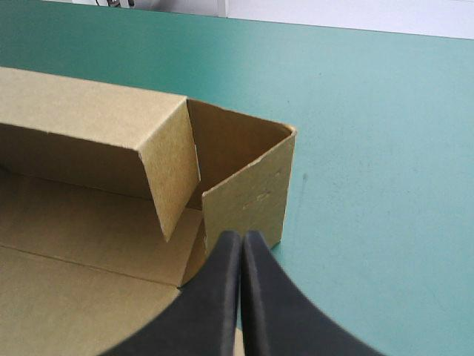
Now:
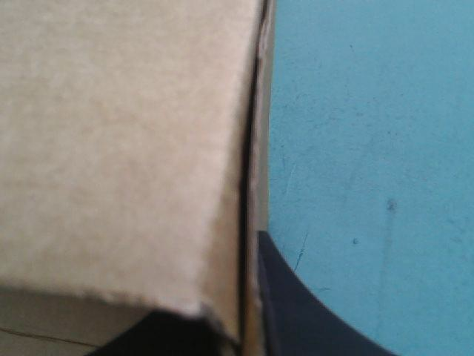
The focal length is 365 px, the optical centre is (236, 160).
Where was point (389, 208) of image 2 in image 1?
[303, 178]
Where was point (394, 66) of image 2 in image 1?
[311, 111]
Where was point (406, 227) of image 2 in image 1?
[311, 186]
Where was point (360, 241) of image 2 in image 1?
[288, 192]
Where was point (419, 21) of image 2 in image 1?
[326, 90]
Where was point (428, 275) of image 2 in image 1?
[321, 207]
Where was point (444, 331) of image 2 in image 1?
[327, 230]
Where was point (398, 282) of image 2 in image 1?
[306, 210]
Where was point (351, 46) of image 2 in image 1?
[288, 101]
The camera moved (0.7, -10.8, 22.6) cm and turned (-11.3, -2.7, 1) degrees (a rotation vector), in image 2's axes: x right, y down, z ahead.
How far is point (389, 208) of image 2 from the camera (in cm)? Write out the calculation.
Match in image 1: (303, 178)
Lens distortion: small
Corrected for the turn = (303, 178) rotated by (11.3, 2.7, -1) degrees = (321, 104)
Disparity in y = 104 - 208 = -104 px
Pixels from centre = 104 - 160 = -56 px
Depth = (focal length * move down - pixels from centre * move ahead) / disparity = (365 * (-10.8) - (-56) * 22.6) / (-104) = (-3942 - (-1265.6)) / (-104) = -2676.4 / (-104) = 25.7 cm
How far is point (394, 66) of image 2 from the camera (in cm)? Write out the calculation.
Match in image 1: (311, 111)
Lens distortion: small
Corrected for the turn = (311, 111) rotated by (11.3, 2.7, -1) degrees = (332, 32)
Disparity in x = 332 - 394 = -62 px
Pixels from centre = 332 - 236 = 96 px
Depth = (focal length * move right - pixels from centre * move ahead) / disparity = (365 * 0.7 - 96 * 22.6) / (-62) = (255.5 - 2169.6) / (-62) = -1914.1 / (-62) = 30.9 cm
